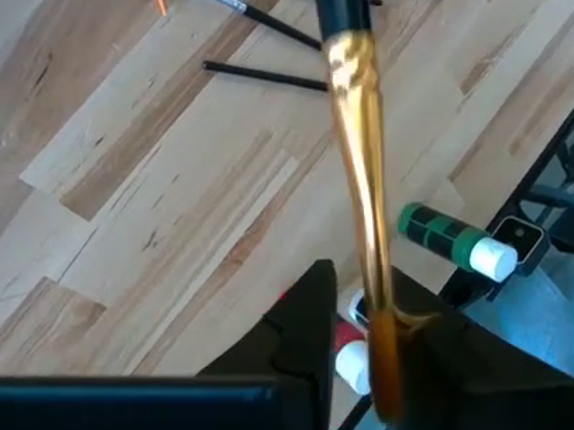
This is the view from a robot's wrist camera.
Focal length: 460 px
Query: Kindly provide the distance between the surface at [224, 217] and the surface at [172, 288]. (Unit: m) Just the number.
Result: 0.058
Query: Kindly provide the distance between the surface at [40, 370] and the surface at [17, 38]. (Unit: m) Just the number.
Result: 0.191
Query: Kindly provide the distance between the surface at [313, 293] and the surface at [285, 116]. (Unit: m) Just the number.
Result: 0.239
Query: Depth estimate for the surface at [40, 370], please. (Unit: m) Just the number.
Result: 0.286
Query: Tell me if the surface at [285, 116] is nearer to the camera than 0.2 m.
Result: no
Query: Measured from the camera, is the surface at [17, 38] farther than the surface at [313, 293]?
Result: yes
